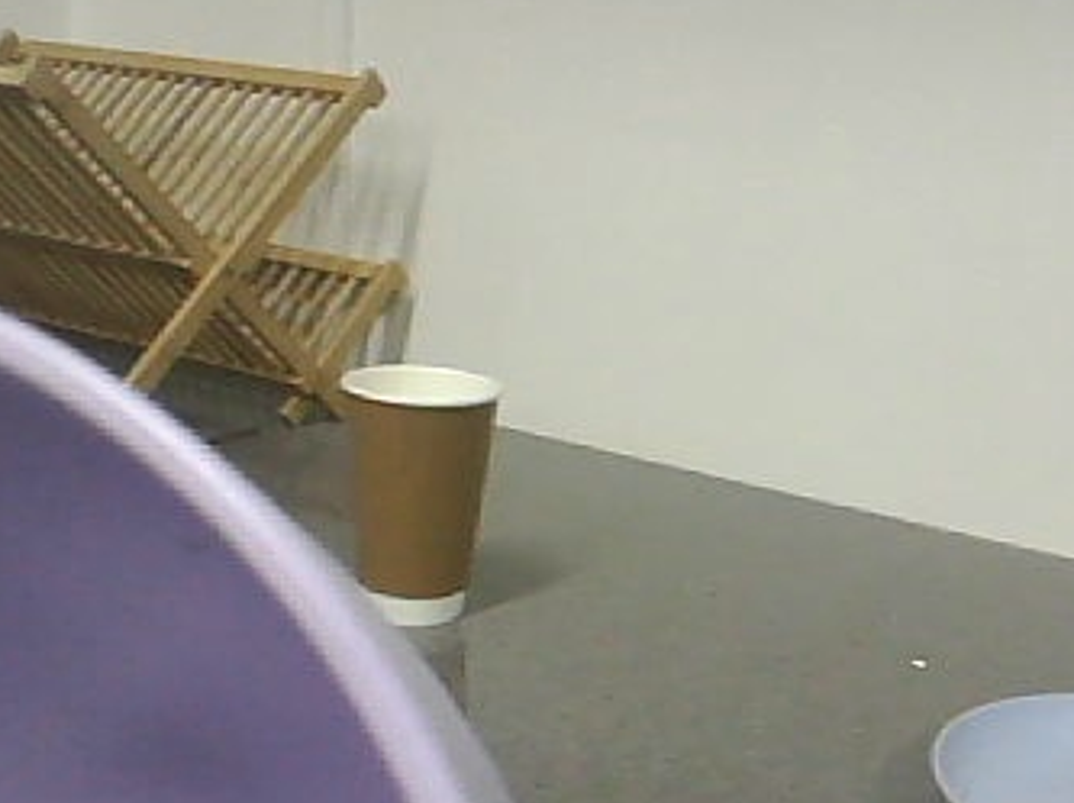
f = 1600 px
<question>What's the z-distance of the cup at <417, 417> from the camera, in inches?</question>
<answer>33.5 inches</answer>
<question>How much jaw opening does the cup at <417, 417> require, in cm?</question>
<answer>6.9 centimetres</answer>
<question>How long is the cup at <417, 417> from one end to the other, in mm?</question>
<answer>152 millimetres</answer>
